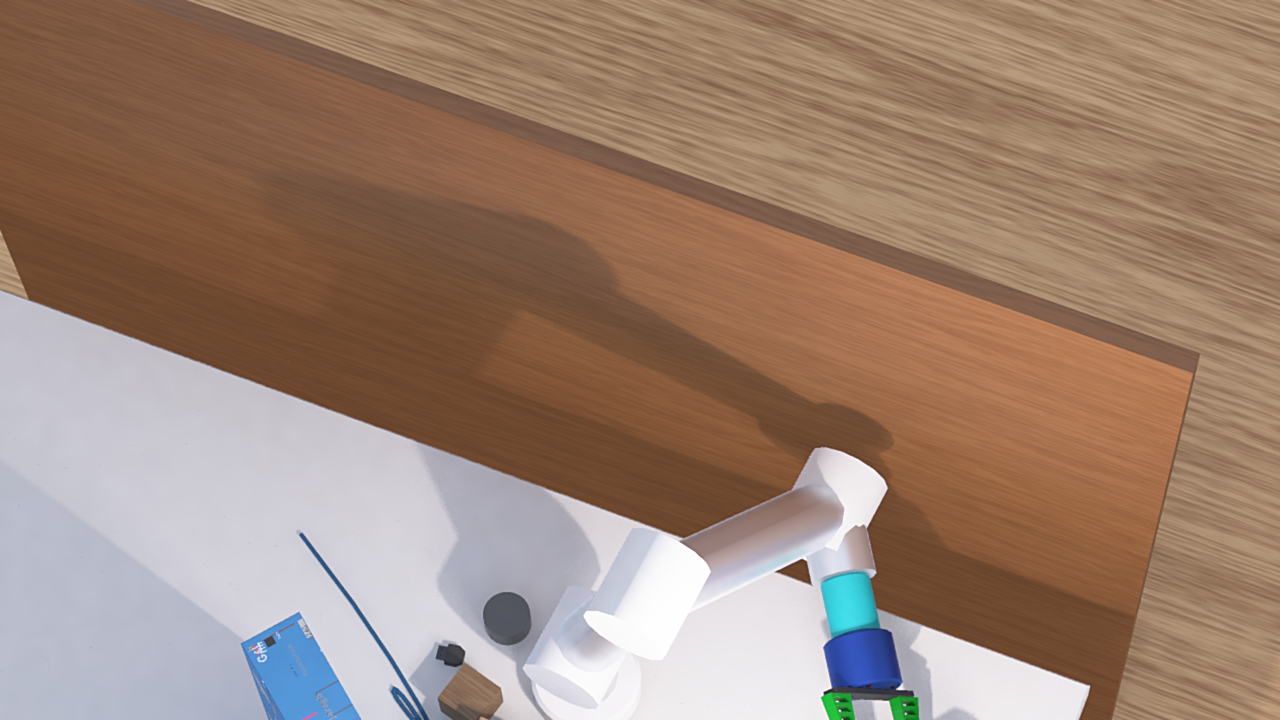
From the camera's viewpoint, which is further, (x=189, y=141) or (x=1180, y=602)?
(x=1180, y=602)

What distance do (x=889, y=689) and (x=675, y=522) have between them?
2.067 feet

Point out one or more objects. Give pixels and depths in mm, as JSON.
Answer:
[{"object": "cube", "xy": [470, 696], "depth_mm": 4028}]

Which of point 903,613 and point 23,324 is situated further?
point 903,613

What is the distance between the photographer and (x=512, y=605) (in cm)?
407.9

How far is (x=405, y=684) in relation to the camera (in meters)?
4.075

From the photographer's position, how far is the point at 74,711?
4.079 meters

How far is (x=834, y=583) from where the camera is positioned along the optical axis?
3.963 meters

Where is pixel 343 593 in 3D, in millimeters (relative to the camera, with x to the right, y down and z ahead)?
(-289, 228, 4114)

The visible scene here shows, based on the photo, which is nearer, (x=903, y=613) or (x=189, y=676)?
(x=189, y=676)

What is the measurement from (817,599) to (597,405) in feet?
1.162

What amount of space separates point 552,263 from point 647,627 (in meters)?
0.478

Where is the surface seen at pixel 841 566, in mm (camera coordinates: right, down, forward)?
(189, 194, 3957)

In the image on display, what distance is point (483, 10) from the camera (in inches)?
202.66

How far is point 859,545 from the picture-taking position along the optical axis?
3.969 m

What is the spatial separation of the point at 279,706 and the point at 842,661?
53.3 cm

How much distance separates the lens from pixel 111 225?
172.74 inches

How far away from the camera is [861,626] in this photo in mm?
3947
